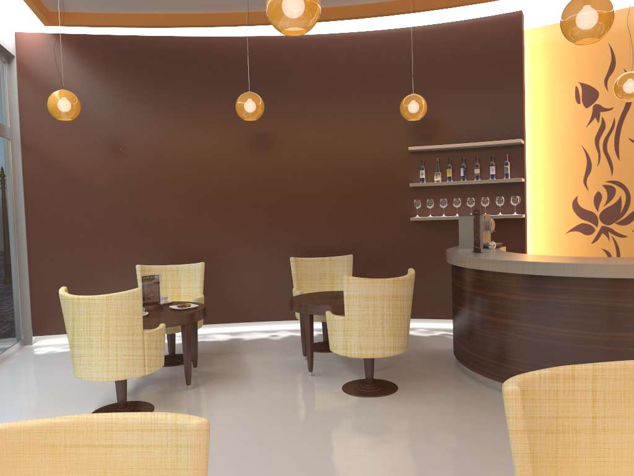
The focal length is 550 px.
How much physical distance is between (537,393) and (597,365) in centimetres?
27

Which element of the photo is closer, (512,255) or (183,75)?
(512,255)

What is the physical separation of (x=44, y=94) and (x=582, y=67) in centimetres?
663

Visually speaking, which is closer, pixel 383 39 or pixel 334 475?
pixel 334 475

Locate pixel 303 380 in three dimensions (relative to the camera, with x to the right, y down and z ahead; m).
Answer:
(-0.13, 1.29, 4.98)

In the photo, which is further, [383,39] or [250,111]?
[383,39]

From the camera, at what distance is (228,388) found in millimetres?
4817

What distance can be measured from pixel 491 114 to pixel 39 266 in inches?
230

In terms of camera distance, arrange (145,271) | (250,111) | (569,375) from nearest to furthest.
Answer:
(569,375), (250,111), (145,271)

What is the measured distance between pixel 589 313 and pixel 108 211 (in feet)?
18.1

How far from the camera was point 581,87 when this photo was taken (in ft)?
22.4

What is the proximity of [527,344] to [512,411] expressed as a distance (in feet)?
9.57

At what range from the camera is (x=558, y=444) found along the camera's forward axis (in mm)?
1778

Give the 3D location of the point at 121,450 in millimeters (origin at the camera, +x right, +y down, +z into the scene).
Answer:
(-535, 582, 1503)

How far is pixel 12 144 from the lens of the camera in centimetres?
660

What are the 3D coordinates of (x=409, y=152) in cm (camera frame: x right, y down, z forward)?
(118, -108, 699)

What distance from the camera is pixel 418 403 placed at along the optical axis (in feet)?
14.1

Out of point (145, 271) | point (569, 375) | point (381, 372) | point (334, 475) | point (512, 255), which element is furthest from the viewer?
point (145, 271)

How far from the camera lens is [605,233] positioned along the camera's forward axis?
6.75 m

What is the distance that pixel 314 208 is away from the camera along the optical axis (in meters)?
7.17

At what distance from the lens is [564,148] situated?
22.9ft

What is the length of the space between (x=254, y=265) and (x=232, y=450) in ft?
12.4

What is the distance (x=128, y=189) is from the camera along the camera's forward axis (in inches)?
273
